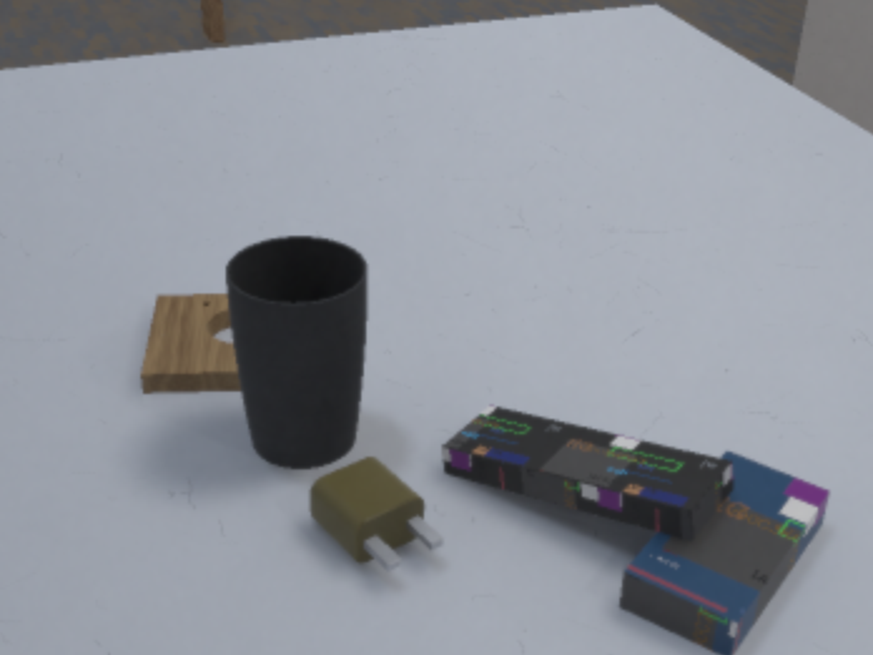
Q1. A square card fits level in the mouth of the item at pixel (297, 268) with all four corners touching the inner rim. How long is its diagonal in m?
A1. 0.060 m

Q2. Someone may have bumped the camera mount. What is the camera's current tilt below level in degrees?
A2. 32 degrees

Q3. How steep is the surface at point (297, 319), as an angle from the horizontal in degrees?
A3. 89 degrees

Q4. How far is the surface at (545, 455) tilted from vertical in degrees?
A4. 79 degrees

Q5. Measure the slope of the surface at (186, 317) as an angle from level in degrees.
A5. 0 degrees

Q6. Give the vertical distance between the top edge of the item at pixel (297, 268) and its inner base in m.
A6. 0.087 m

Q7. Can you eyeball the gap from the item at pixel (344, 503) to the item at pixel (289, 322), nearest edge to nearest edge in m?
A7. 0.028 m

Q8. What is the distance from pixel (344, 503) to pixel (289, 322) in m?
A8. 0.081 m

